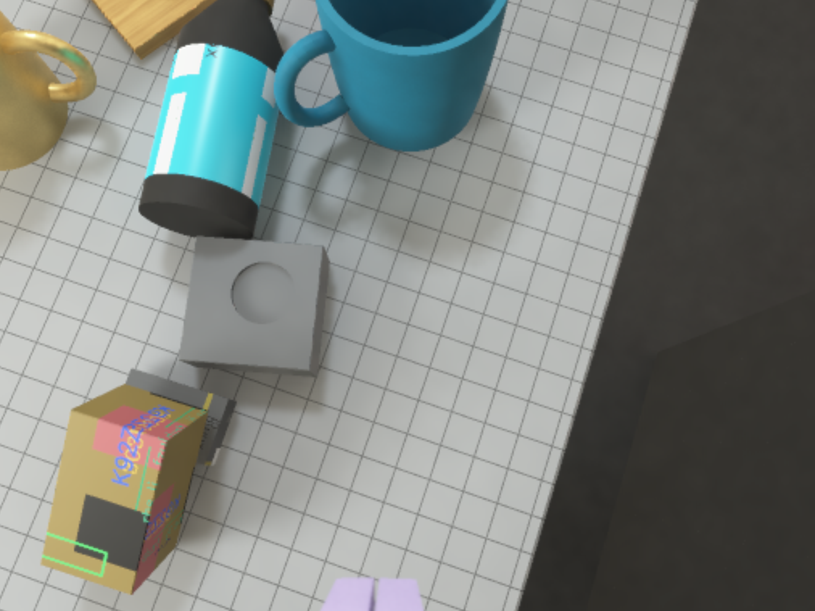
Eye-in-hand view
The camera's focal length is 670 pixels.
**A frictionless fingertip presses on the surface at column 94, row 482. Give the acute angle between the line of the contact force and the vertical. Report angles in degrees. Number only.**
21

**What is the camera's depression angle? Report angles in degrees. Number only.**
78

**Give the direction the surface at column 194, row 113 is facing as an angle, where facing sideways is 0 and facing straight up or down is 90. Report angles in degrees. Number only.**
85

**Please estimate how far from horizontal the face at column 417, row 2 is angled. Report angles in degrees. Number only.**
86

